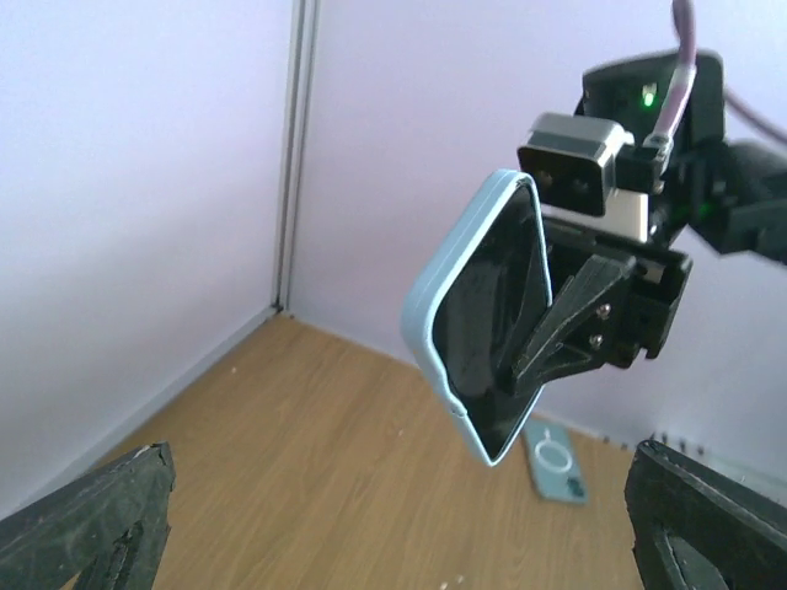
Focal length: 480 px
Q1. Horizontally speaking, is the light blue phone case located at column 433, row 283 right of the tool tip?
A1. Yes

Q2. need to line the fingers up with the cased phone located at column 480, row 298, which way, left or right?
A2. right

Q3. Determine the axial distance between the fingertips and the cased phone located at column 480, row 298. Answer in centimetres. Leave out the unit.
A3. 8.1

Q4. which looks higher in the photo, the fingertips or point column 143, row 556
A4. The fingertips

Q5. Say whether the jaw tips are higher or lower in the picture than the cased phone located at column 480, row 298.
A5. Lower

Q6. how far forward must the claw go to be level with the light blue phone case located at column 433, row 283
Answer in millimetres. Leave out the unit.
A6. 64

